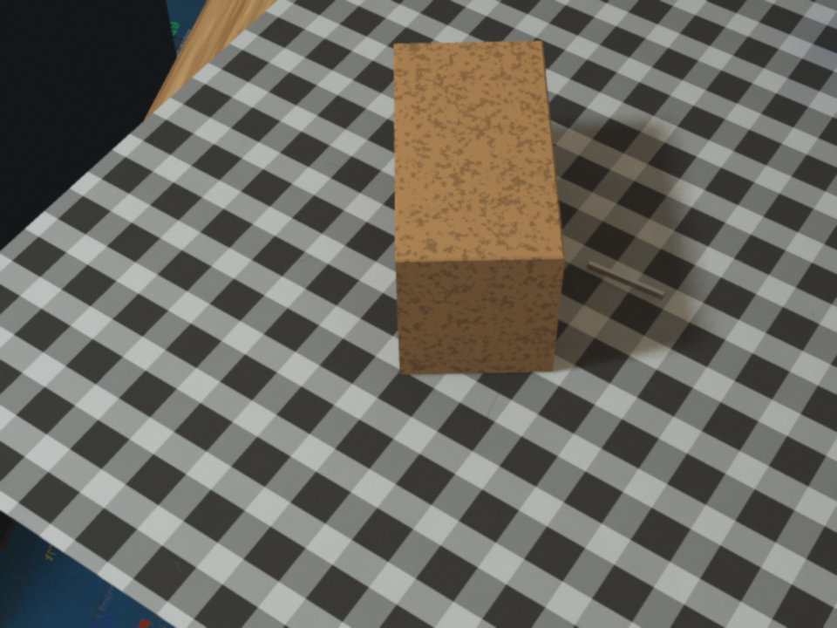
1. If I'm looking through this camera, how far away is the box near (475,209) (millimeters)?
546 mm
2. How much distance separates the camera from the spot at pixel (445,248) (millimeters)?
535 mm
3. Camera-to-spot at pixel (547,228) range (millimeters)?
540 mm
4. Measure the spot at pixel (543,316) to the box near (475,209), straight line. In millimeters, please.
51 mm
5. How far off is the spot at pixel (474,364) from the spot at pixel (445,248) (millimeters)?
69 mm
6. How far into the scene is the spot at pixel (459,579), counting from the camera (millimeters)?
534 mm
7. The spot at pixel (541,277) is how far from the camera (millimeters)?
541 mm
